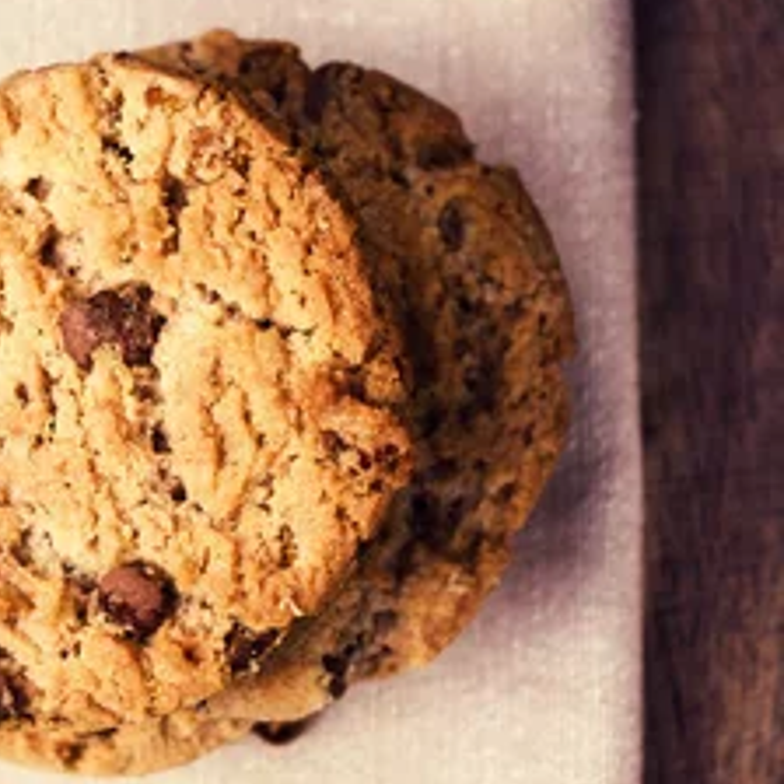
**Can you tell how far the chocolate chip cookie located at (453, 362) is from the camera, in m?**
approximately 0.316 metres

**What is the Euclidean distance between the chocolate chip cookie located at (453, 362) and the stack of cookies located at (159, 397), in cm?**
approximately 3.6 centimetres

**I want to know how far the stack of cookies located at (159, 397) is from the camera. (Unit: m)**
approximately 0.301 metres

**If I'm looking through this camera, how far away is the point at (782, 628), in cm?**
approximately 35.9 centimetres

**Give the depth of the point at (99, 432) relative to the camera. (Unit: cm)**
approximately 30.0 centimetres

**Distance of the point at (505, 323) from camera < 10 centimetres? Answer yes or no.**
no

